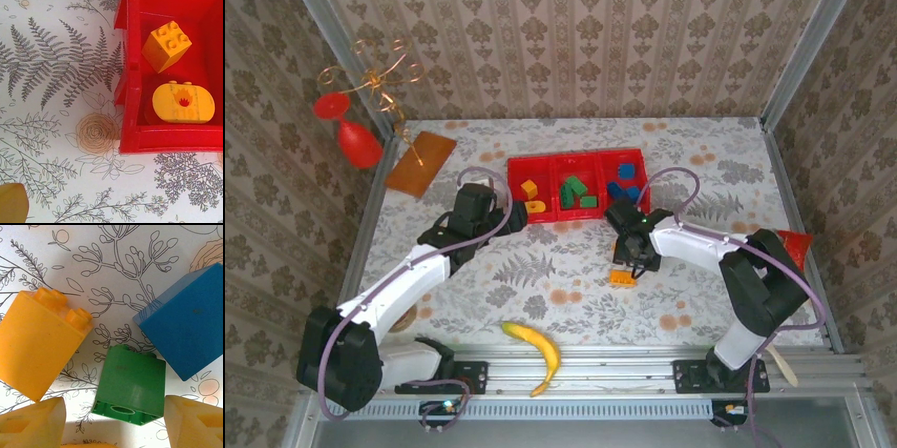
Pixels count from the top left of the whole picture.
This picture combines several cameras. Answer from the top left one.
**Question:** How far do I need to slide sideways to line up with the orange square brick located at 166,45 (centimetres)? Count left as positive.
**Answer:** -1.9

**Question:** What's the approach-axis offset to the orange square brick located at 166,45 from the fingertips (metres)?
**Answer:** 0.169

